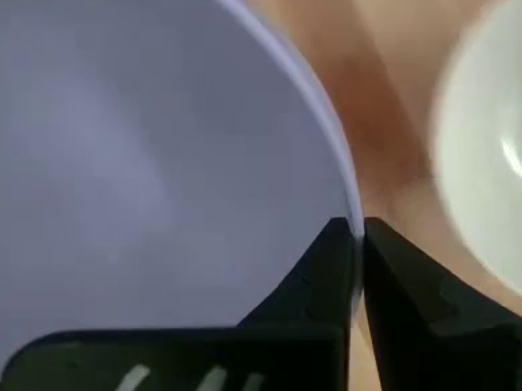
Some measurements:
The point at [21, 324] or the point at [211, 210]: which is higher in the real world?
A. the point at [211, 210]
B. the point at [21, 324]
B
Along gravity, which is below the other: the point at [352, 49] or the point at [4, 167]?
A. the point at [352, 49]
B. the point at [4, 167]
A
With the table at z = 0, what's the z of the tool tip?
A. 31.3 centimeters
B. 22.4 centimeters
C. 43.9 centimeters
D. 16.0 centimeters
D
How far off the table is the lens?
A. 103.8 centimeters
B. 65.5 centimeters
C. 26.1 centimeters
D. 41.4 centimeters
C
